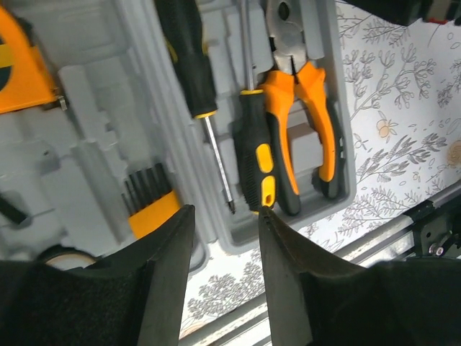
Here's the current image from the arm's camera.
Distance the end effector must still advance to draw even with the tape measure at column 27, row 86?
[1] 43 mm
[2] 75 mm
1
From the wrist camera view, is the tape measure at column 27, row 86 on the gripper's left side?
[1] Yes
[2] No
1
